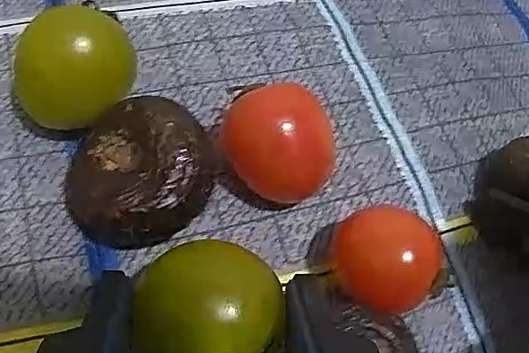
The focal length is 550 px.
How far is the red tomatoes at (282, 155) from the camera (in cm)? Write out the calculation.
True size ≈ 3.4 cm
Endpoints: (257, 85), (299, 203)
Size in the image = √((299 - 257)² + (203 - 85)²) = 125 px
Depth = focal length × true size / size in the image = 550 × 3.4 / 125 = 15.0 cm
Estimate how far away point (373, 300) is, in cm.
13.2
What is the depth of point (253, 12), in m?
0.202
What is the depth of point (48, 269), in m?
0.141
